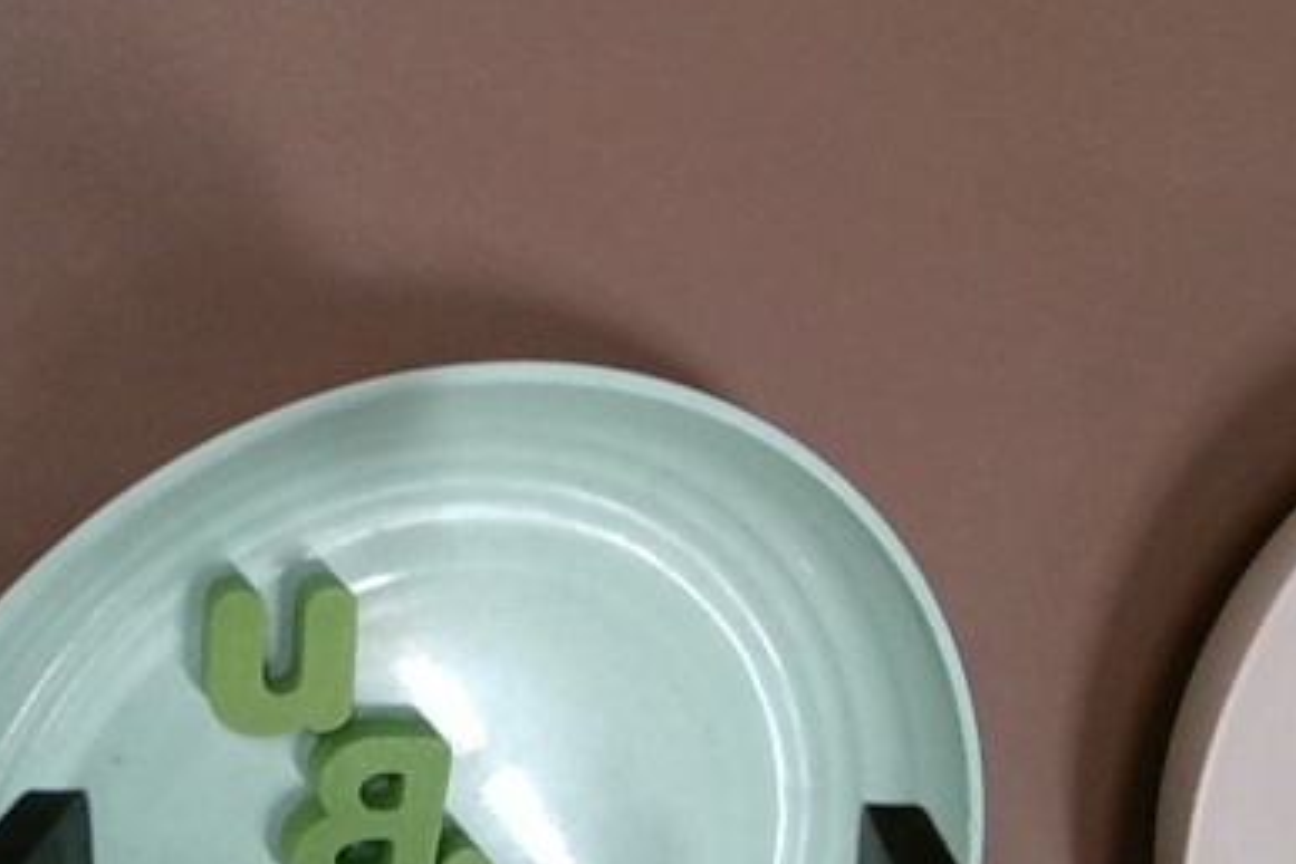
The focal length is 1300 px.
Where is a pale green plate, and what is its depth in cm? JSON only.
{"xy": [671, 651], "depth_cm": 23.8}
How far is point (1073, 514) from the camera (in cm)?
28.1
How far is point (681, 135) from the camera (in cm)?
23.1
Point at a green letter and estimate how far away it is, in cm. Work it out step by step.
Position in the image: (316, 694)
Edge pixels: (202, 654), (353, 654)
Size in pixels = 353 - 202 = 151 px
Actual size ≈ 2.3 cm
Distance = focal length × actual size / size in pixels = 1300 × 2.3 / 151 = 19.8 cm
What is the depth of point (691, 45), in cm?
22.9
